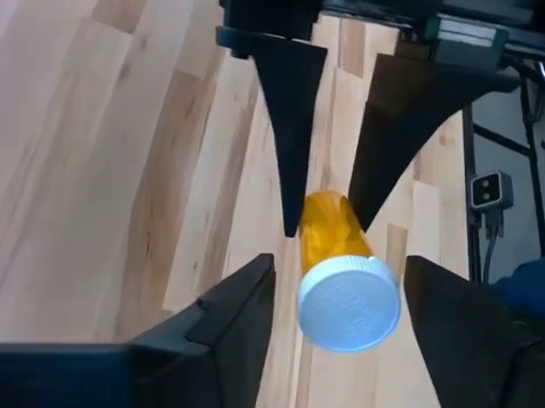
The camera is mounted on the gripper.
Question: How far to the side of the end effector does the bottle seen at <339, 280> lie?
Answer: left: 0.003 metres

